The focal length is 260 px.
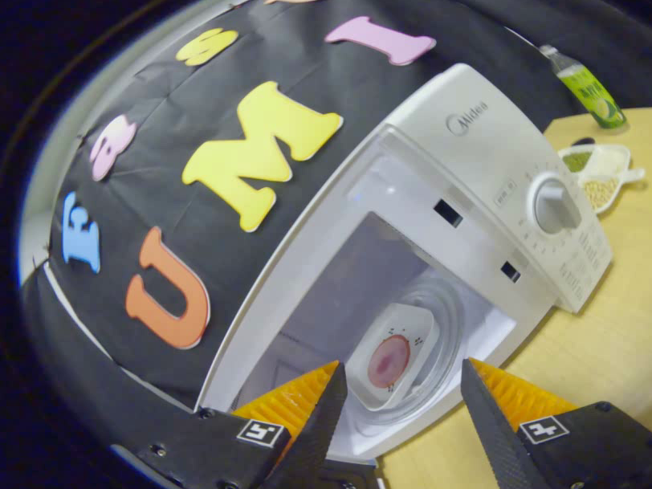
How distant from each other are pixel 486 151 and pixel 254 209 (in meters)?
0.492

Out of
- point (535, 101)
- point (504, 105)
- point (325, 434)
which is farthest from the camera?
point (535, 101)

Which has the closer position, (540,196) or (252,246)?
(540,196)

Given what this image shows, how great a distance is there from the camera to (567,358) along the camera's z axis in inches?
5.38

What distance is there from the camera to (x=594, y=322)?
131mm

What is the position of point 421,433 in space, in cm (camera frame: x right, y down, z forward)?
(9.4, 25.5, 21.2)

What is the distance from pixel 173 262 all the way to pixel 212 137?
0.346 m

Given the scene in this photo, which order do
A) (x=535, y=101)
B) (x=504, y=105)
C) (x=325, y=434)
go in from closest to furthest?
(x=325, y=434)
(x=504, y=105)
(x=535, y=101)

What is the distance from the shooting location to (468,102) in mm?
116

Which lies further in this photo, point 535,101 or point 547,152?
point 535,101

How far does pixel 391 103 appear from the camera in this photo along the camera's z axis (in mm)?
463

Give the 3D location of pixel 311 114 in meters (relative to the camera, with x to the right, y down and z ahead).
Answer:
(-0.050, -0.323, 0.506)

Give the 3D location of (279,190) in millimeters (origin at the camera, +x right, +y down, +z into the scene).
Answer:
(-104, -130, 543)

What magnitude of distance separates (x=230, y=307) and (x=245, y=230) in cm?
20.5

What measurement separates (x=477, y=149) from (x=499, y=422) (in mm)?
159

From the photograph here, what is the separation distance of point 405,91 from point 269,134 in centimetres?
31.1

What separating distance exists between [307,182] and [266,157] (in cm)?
11.6

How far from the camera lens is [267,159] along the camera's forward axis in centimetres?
53.2

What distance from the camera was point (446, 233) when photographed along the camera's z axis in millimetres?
150

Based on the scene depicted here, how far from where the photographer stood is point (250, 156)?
1.755ft

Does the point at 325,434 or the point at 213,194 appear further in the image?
the point at 213,194

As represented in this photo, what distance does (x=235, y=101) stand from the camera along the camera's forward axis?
0.528 metres

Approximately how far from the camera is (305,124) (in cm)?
50.9
